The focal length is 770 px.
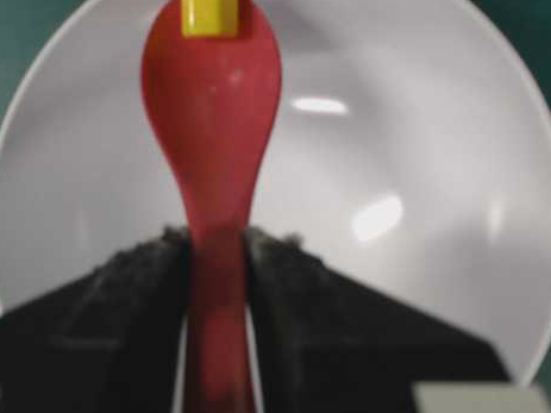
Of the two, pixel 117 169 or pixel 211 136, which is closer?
pixel 211 136

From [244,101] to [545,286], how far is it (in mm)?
96

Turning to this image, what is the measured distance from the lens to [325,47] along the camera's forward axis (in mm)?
253

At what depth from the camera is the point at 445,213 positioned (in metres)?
0.250

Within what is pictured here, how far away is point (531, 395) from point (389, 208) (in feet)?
0.593

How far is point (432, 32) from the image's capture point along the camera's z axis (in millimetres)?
231

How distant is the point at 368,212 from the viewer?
10.29 inches

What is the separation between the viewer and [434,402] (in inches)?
3.12

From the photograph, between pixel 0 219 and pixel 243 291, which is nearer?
pixel 243 291

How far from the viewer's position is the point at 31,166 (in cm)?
23.1

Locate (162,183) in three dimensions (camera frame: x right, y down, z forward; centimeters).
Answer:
(-3.8, -0.8, 25.9)

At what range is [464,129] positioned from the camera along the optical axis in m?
0.239

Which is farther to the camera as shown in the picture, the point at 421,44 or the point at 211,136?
the point at 421,44

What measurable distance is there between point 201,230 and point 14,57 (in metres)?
0.154

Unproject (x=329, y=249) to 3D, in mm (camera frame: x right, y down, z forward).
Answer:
(18, 14, 261)

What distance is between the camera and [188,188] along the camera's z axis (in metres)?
0.171

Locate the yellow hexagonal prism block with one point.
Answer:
(208,5)

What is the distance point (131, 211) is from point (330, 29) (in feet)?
0.287

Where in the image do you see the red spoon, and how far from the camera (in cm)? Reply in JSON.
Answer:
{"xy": [212, 104], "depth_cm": 17.7}
